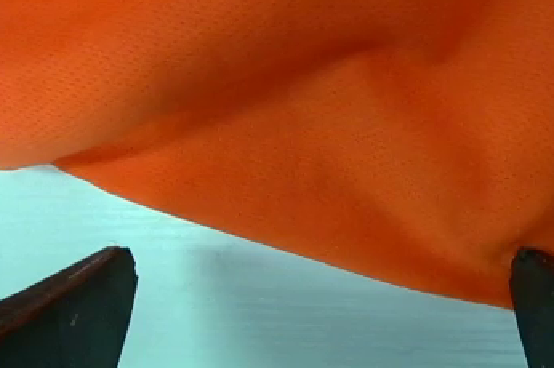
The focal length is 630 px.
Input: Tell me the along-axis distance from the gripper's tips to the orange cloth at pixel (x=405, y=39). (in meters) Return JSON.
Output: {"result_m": 0.029}
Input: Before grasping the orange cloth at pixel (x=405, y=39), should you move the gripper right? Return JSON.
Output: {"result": true}
